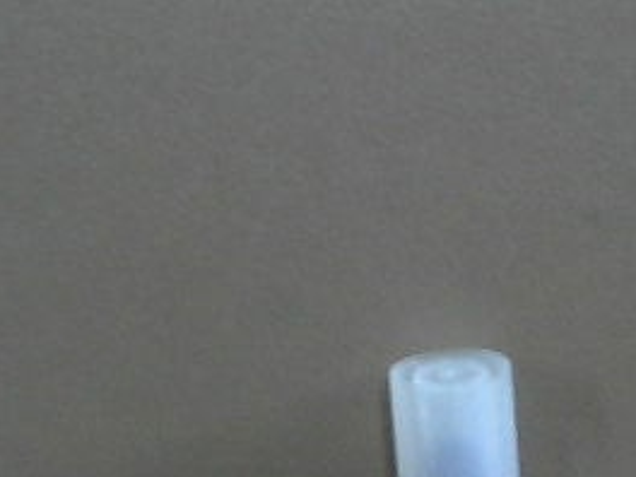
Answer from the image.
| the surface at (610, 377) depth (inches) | 5.9 |
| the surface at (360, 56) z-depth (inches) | 5.6 |
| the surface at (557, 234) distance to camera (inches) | 5.8 |
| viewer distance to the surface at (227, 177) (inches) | 5.7 |
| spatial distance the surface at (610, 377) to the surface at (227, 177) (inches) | 2.3 |
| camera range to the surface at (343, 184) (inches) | 5.7 |
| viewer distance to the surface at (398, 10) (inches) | 5.5 |
